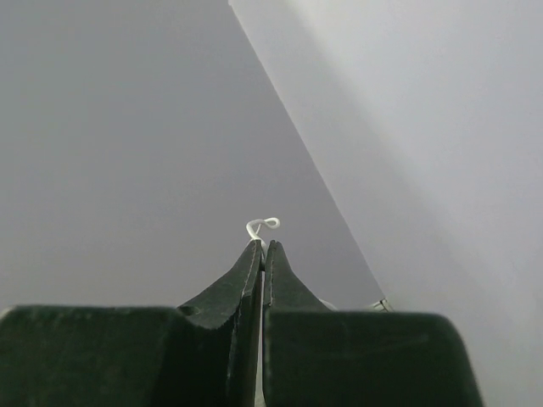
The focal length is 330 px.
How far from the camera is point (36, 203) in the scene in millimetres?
796

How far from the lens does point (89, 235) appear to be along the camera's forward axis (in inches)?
32.79

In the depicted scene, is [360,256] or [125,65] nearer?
[125,65]

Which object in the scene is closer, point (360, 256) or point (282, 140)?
point (282, 140)

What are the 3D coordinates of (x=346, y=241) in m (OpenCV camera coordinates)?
(0.191, 0.110, 0.924)

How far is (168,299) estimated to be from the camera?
0.911 m

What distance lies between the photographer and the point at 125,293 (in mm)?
887

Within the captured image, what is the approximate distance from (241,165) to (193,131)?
0.460 ft

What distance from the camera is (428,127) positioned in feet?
1.092

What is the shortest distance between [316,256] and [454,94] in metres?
0.691

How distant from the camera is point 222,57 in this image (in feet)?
2.479

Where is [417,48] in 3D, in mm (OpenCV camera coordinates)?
(127, -140, 301)

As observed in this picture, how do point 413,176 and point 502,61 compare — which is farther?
point 413,176

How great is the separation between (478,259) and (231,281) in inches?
13.53

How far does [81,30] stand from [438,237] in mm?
796

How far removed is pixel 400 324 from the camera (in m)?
0.033

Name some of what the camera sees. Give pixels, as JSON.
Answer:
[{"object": "white cable", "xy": [251, 228]}]

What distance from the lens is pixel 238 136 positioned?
0.811 metres
